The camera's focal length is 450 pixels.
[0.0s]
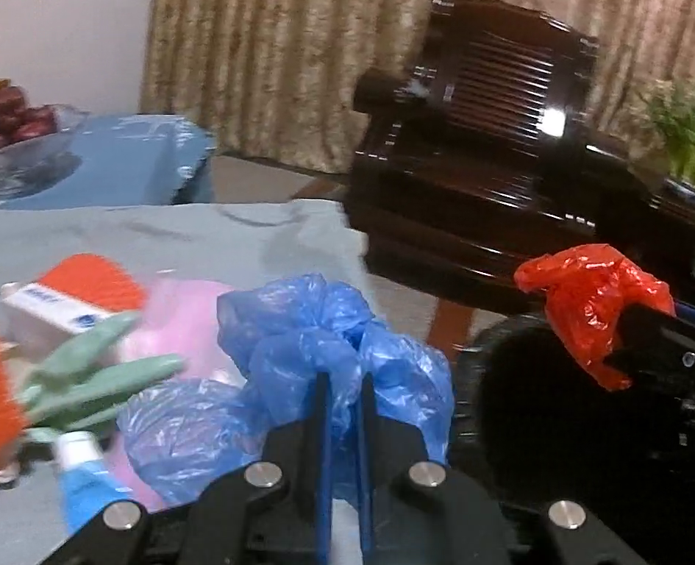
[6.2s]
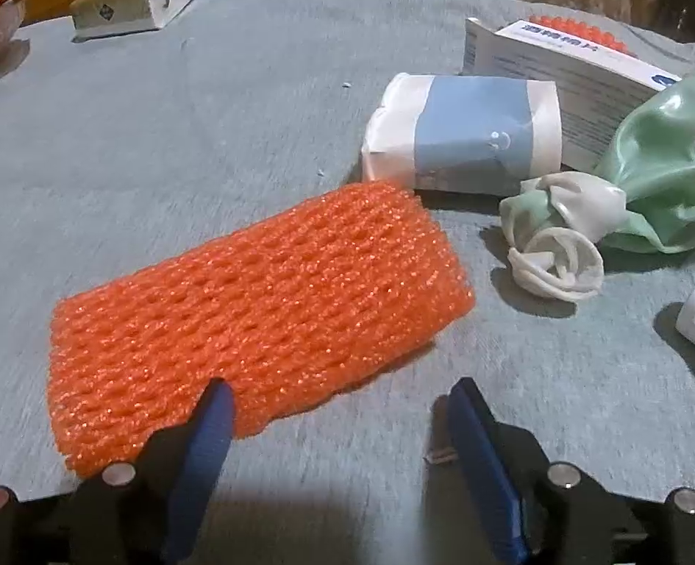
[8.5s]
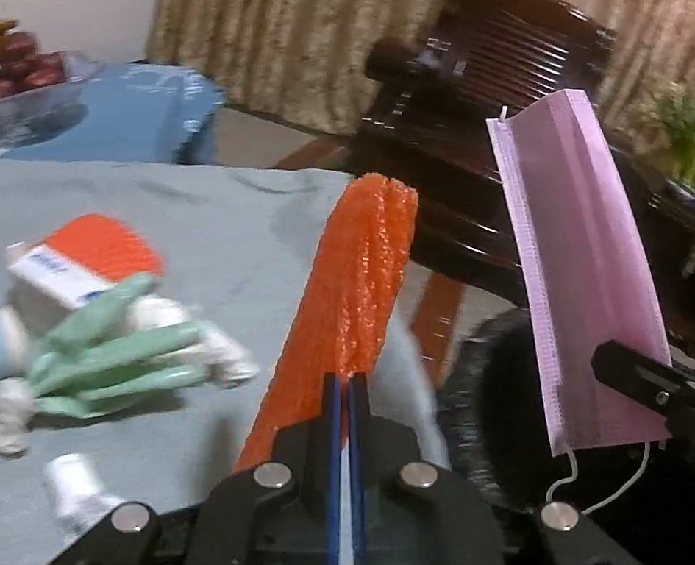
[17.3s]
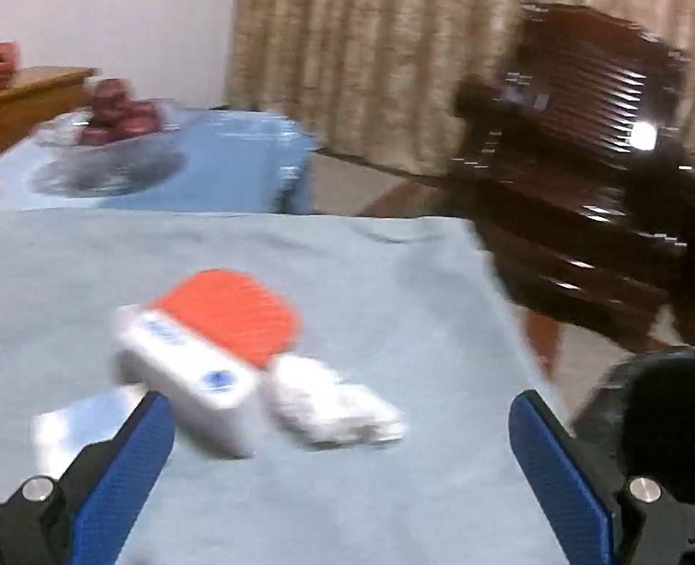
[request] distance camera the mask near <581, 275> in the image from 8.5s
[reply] Approx. 0.183 meters
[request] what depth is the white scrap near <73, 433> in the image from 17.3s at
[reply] Approx. 0.201 meters
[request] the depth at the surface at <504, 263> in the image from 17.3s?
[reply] Approx. 1.309 meters
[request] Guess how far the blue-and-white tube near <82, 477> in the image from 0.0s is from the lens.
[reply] Approx. 0.204 meters
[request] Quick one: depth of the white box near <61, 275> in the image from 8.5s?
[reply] Approx. 0.256 meters
